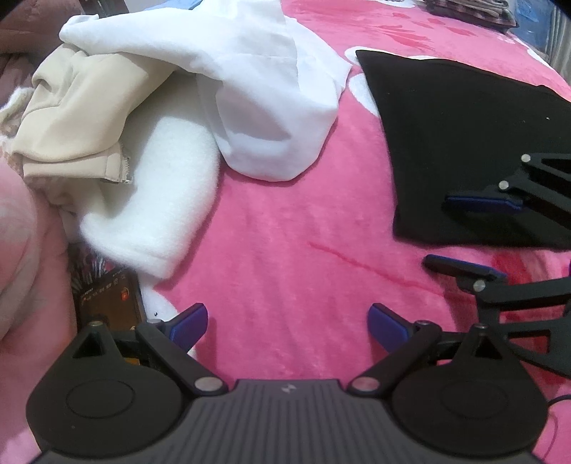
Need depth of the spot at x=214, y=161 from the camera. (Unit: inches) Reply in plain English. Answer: Around 8.1 inches.
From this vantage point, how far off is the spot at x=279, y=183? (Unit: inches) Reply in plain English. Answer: About 8.1 inches from the camera.
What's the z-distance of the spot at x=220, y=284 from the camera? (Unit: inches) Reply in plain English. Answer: The camera is 7.1 inches from the spot at x=220, y=284.
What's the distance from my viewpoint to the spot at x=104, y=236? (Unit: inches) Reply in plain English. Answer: About 7.3 inches.
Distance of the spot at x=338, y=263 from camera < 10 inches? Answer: yes
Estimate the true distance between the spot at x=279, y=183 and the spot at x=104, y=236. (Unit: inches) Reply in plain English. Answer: Somewhere around 6.1 inches.
